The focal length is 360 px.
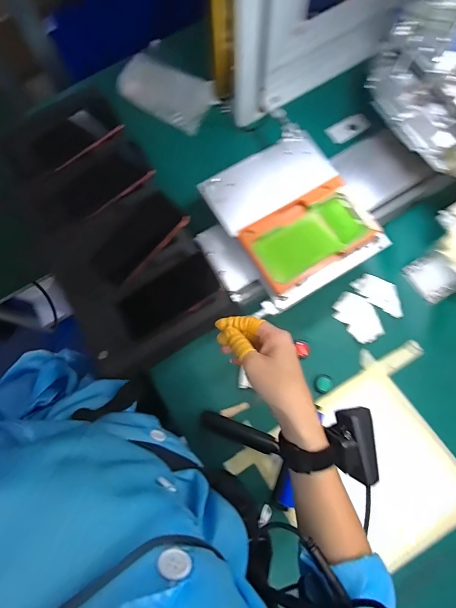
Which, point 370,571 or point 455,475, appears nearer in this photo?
point 370,571

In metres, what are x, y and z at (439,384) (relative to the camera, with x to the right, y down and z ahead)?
(0.375, 0.143, 0.635)

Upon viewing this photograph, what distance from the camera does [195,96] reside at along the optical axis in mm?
745

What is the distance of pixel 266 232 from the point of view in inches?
20.78

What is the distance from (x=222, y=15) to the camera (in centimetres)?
44.9

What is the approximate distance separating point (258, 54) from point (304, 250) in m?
0.350

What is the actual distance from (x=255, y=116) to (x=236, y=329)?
1.650 ft

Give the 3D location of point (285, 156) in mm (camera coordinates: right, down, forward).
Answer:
(92, -237, 575)

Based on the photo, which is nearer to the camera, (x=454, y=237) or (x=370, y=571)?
(x=370, y=571)

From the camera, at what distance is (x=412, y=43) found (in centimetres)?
43.8

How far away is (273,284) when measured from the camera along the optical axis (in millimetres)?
520

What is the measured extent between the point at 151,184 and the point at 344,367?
443 mm

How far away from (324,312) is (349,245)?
146 mm

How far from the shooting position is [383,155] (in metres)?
0.600

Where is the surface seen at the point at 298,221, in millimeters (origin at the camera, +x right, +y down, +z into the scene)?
(104, -122, 531)

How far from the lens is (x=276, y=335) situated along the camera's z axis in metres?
0.375

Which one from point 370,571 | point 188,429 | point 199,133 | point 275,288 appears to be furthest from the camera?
point 199,133

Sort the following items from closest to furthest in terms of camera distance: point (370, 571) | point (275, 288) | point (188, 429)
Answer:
1. point (370, 571)
2. point (275, 288)
3. point (188, 429)

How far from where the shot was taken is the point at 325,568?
0.965 ft

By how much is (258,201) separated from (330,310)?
0.226m

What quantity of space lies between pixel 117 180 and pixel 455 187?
0.616 metres

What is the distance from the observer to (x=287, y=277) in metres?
0.521
